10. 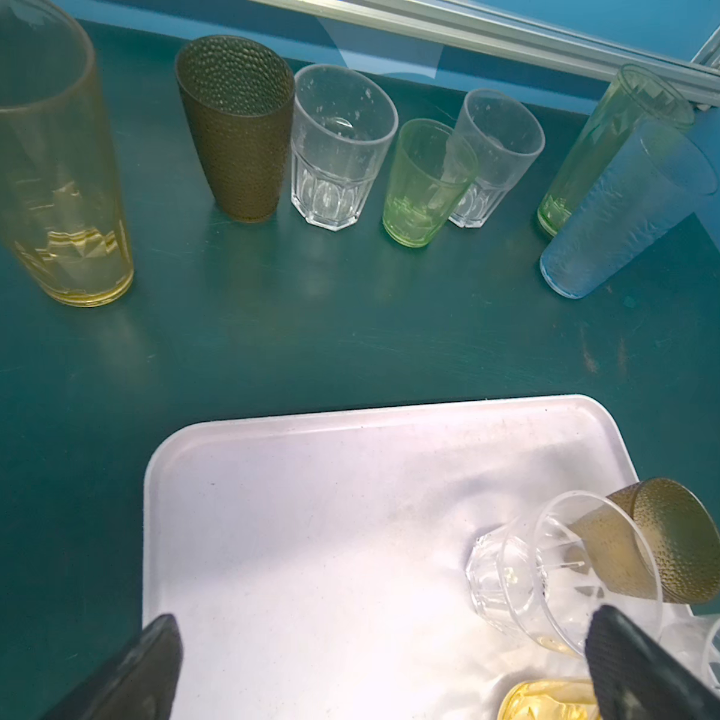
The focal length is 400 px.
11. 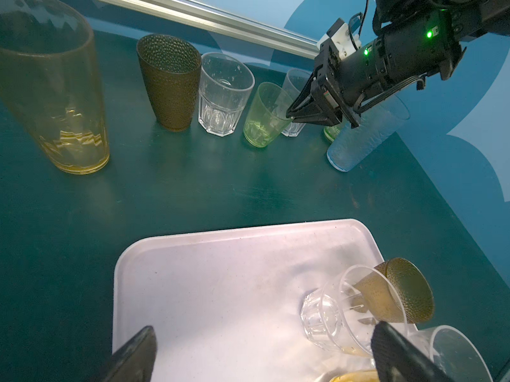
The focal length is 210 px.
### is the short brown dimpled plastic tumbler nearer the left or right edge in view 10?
left

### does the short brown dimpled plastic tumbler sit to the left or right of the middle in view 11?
left

